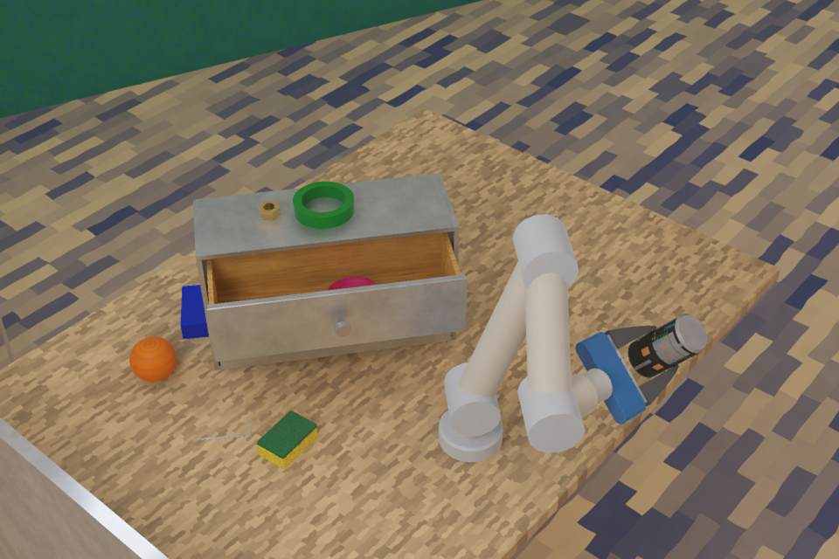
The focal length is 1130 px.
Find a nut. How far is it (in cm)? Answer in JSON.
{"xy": [269, 210], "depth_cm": 191.9}
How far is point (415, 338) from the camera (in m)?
2.044
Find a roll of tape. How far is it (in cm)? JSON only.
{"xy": [328, 217], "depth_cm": 189.4}
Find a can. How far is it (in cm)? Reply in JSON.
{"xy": [668, 346], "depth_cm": 175.5}
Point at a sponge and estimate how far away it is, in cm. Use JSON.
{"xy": [287, 439], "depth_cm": 185.1}
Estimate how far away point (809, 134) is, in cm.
398.6
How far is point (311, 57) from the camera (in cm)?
441.7
